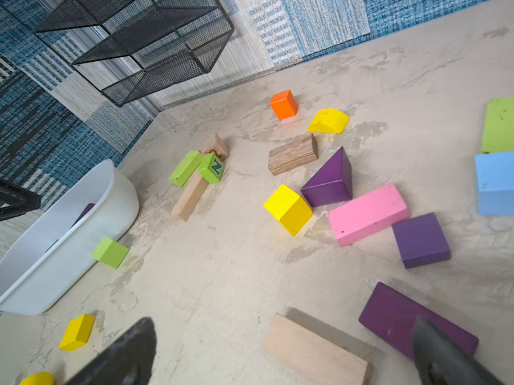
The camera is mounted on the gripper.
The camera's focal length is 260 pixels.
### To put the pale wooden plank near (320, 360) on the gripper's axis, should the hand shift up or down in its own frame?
Down.

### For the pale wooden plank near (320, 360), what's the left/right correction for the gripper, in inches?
Right 0.9 inches.

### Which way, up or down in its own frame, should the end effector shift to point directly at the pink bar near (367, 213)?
Down.

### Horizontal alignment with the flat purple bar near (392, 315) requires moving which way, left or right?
Right.

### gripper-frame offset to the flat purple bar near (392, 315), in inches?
Right 2.6 inches, down 2.1 inches, forward 2.1 inches.

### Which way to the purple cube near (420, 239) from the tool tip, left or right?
Right.

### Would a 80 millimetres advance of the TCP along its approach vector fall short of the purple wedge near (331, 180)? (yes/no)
Yes.

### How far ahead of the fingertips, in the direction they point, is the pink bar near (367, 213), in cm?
Roughly 12.3 centimetres.

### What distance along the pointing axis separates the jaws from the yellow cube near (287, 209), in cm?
Roughly 14.4 centimetres.

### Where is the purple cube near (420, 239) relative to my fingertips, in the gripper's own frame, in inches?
Right 3.7 inches, down 1.0 inches, forward 3.5 inches.

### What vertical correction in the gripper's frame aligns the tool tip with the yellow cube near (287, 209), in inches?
Down 1.4 inches.

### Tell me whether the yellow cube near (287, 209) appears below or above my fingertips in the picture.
Above.

